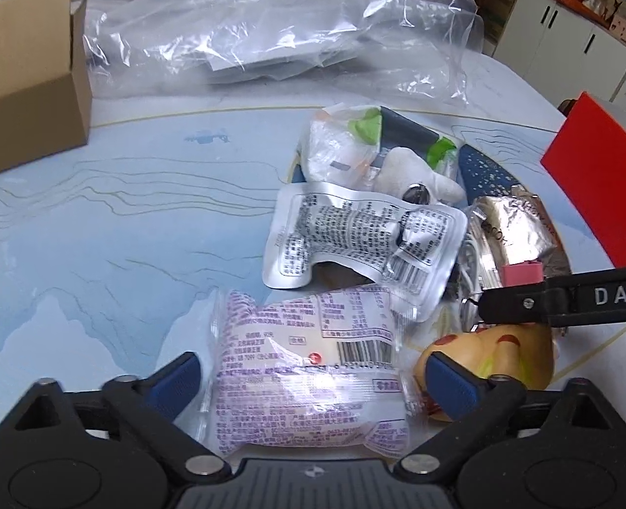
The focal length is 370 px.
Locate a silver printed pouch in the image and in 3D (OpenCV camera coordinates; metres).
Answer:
(361,241), at (0.025, -0.007, 0.186)

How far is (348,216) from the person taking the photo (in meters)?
0.20

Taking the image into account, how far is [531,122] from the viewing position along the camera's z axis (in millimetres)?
446

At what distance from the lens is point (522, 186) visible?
12.77 inches

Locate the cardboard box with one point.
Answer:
[8, 88]

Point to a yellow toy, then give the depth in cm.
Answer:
(494, 349), 14.4 cm

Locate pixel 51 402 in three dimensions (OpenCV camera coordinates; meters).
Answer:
(-0.068, 0.037, 0.071)

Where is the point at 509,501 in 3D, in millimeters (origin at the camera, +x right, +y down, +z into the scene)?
(32, 40, 43)

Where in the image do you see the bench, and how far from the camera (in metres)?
[71, 236], 0.198 metres

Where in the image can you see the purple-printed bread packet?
(307, 374)

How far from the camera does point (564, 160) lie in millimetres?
333

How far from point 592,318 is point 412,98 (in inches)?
13.37

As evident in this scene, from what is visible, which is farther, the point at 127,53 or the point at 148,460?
the point at 127,53

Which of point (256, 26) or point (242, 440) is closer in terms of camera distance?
point (242, 440)

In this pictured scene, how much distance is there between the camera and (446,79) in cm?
32.5

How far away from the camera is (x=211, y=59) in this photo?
0.29 m

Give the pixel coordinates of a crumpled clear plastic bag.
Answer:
(278, 34)

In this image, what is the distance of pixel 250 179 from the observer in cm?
25.4

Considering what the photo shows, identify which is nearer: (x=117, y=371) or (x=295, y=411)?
(x=295, y=411)

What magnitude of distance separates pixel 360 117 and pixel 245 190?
92 mm

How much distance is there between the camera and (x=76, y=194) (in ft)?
0.72

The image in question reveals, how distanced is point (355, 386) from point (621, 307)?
0.338ft

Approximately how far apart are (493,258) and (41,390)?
0.809 ft
